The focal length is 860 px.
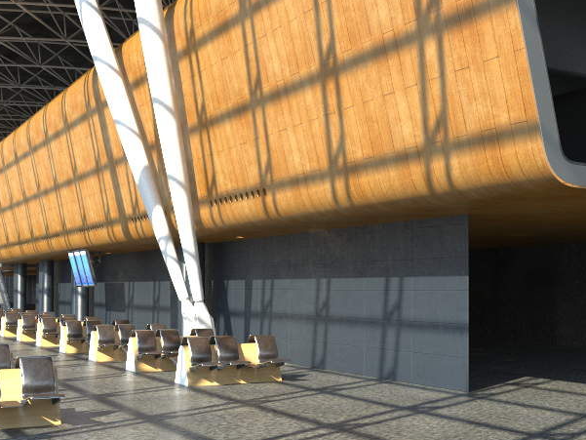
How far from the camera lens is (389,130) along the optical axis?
13168mm

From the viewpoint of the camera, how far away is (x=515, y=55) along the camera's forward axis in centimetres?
1061

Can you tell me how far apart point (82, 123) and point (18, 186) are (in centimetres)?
1094

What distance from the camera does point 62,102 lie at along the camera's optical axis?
28076 millimetres

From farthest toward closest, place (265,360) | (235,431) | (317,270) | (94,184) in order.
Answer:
(94,184)
(317,270)
(265,360)
(235,431)

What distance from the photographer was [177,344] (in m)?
18.5

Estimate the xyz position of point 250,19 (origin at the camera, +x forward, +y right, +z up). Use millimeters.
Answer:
(16221, -784, 3700)

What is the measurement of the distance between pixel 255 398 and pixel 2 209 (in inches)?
1161

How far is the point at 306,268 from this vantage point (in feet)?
63.8

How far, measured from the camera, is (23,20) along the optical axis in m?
52.5

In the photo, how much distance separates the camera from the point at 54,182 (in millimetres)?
31062

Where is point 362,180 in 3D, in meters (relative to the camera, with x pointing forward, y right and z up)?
(14.09, 1.13, 0.63)

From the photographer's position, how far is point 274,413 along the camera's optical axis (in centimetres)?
1203

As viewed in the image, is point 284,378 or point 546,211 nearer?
point 546,211

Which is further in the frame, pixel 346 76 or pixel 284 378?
pixel 284 378

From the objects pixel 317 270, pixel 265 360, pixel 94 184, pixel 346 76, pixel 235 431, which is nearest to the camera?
pixel 235 431

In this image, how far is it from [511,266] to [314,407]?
1756 cm

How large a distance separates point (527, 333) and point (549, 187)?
17896mm

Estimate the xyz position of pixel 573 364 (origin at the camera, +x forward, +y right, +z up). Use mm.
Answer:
(19662, 6563, -3368)

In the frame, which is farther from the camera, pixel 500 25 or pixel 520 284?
pixel 520 284

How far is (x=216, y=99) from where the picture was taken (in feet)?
59.6

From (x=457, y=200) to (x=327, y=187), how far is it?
311 centimetres

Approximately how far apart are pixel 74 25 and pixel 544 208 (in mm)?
45749
